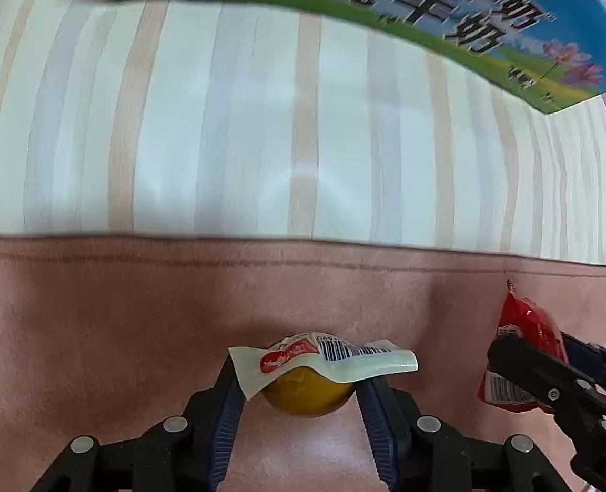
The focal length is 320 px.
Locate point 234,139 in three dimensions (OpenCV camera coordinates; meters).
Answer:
(-0.029, -0.047, 0.133)

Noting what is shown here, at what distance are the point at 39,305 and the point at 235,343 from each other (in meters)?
0.101

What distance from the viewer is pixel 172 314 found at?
13.3 cm

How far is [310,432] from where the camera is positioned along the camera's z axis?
0.152m

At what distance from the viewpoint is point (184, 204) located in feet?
0.424

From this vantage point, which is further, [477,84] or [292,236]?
[477,84]

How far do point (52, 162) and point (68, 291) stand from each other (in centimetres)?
6.0

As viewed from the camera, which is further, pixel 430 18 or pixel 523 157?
pixel 523 157

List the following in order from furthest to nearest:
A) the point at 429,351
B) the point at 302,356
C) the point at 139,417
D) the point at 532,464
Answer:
the point at 429,351 → the point at 139,417 → the point at 302,356 → the point at 532,464

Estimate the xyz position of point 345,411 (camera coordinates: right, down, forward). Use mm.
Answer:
(24, 90, 158)

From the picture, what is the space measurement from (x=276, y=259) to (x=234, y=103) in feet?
0.242

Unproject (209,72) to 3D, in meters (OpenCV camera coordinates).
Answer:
(-0.043, -0.082, 0.130)

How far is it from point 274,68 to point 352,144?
2.10 inches

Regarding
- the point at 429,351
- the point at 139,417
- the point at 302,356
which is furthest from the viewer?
the point at 429,351

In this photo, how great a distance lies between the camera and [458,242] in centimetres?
16.5

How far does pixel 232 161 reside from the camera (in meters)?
0.134

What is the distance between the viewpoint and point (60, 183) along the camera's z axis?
11.2 centimetres

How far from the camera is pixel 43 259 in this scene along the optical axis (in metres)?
0.113

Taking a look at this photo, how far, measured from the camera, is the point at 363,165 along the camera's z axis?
148 mm

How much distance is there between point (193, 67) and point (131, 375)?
0.488 feet

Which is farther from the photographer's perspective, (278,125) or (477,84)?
(477,84)

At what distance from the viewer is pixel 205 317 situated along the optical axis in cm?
13.6

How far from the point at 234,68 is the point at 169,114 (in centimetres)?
3.8
